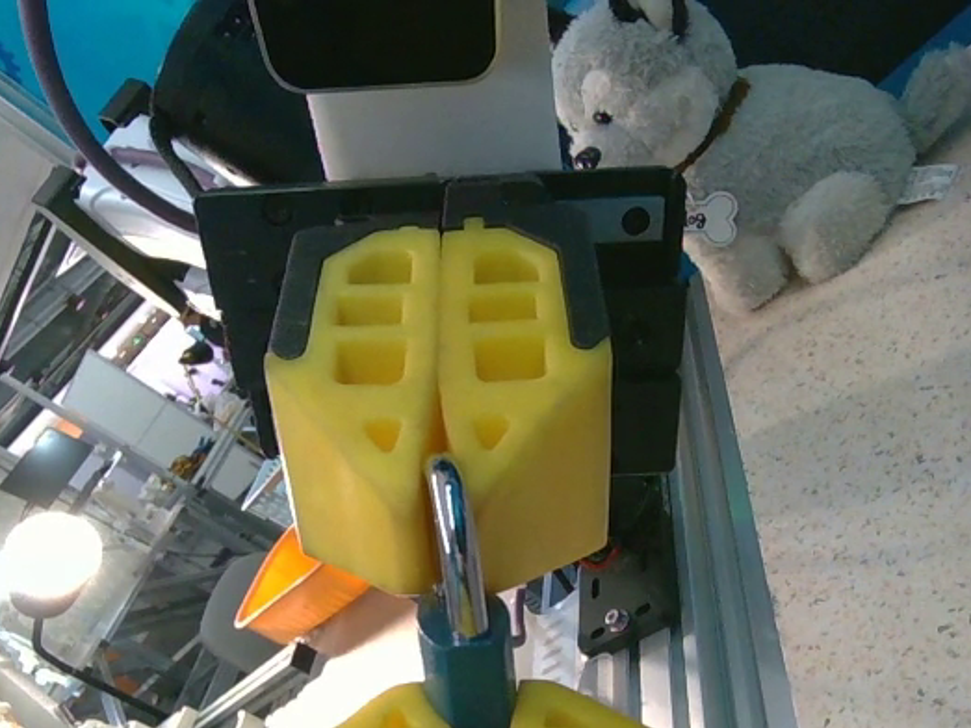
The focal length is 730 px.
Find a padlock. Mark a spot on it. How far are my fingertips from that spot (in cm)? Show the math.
Where the fingertips would meet: at (494, 723), depth ≈ 9.3 cm
Padlock: at (466, 675), depth ≈ 8.1 cm
Ahead = object depth - fingertip depth = 8.1 - 9.3 = -1.2 cm
Right of the fingertips ≈ -0.3 cm
Down from the fingertips ≈ -1.0 cm
Total distance = sqrt(ahead^2 + right^2 + down^2) = sqrt((-1.2)^2 + (-0.3)^2 + (-1.0)^2) = 1.6 cm
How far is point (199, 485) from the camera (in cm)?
358.7
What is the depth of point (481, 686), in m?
0.080
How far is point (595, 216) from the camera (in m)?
0.154
